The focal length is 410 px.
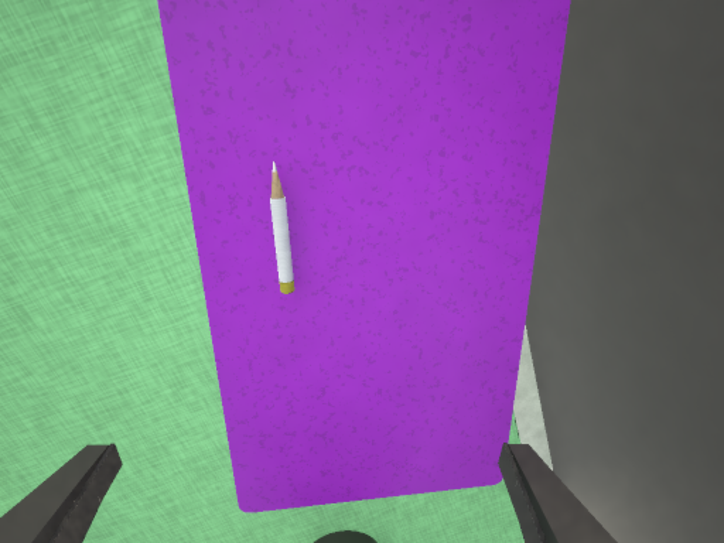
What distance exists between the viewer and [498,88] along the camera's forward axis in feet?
1.000

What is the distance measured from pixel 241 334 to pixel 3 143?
0.700 feet

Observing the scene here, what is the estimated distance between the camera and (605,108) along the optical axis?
0.660 metres

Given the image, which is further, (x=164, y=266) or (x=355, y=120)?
(x=164, y=266)

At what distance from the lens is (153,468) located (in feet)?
1.275

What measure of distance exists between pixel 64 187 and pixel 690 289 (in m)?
0.786

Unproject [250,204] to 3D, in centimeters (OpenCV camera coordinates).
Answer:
(-8.5, -5.2, 31.3)

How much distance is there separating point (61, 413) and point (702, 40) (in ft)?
2.545

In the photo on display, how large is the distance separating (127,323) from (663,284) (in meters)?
0.764

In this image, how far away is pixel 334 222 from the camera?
0.325 meters

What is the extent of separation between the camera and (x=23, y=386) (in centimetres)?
34.4

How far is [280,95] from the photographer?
0.289m

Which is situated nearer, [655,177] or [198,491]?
[198,491]

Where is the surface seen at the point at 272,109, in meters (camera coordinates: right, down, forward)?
(-0.064, -0.116, 0.291)

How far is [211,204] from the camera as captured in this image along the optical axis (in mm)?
309

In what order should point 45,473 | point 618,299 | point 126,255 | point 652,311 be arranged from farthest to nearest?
point 618,299
point 652,311
point 45,473
point 126,255

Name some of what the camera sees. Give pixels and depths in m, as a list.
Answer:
- marker (282, 235): 0.312 m

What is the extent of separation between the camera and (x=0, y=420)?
0.352m
